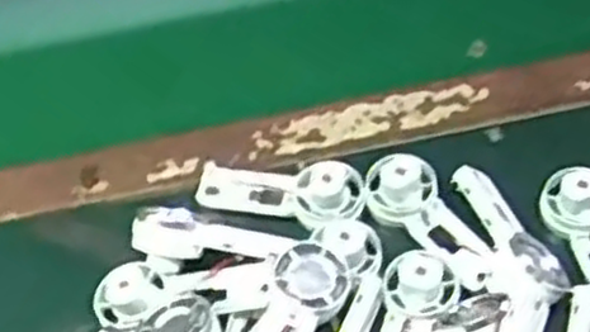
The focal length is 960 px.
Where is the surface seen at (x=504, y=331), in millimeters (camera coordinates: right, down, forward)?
(99, 79, 449)

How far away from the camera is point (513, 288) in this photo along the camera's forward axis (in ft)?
1.543

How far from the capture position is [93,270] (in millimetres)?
528

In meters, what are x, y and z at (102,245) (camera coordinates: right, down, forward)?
(-0.106, 0.044, 0.538)

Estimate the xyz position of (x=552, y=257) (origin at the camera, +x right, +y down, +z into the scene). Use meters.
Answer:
(0.134, 0.048, 0.493)

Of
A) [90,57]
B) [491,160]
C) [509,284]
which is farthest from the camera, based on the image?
[90,57]

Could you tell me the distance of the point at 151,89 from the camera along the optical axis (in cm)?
71.8

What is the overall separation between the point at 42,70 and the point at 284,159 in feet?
0.706

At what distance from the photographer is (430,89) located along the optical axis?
58.9 cm

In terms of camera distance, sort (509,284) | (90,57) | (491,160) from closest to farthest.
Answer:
1. (509,284)
2. (491,160)
3. (90,57)

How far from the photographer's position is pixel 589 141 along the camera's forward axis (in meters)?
0.543

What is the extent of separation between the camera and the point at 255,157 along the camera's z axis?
57.8cm

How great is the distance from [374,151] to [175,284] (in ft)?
0.472

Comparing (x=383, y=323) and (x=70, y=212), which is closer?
(x=383, y=323)

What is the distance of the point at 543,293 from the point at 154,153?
9.74 inches

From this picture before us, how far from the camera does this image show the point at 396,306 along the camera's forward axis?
19.23 inches

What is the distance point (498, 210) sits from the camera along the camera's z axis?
506 millimetres

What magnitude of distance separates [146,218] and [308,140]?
116mm

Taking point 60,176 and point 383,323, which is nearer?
point 383,323

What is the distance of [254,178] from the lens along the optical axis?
54.8 centimetres

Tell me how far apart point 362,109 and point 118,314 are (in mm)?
192

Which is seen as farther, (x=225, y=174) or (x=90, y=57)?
(x=90, y=57)

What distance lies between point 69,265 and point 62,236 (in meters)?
0.023
